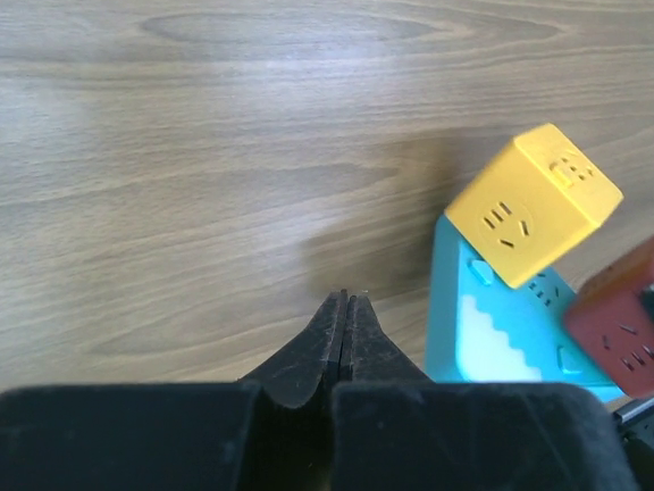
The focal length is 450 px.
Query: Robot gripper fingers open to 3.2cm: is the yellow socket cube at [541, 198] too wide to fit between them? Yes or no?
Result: yes
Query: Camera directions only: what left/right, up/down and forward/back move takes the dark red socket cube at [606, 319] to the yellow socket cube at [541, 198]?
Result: 3.4cm to the left, 5.8cm up and 0.3cm back
